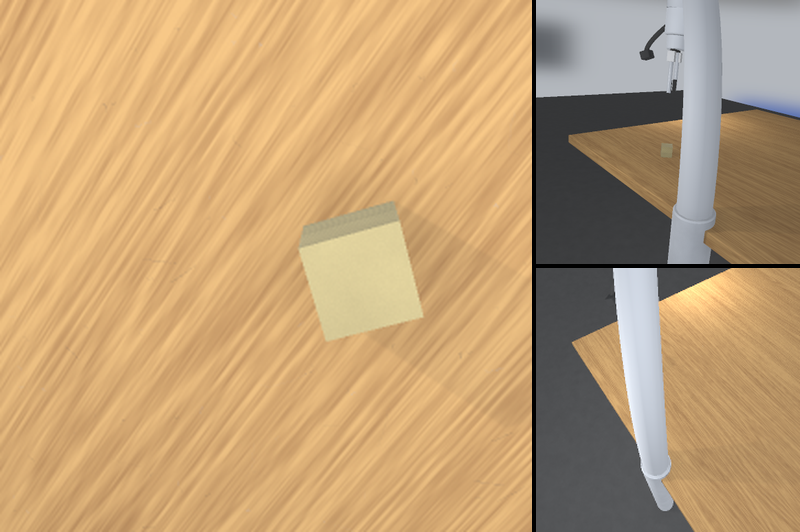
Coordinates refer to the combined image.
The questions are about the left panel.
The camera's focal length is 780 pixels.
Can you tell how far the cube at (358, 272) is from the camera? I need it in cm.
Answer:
26.6
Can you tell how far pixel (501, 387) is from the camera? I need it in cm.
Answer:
30.9
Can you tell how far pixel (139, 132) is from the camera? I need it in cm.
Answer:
29.6
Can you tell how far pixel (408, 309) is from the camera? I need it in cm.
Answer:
26.8
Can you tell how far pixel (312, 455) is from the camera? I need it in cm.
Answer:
32.5
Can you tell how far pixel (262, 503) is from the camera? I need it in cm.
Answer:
33.4
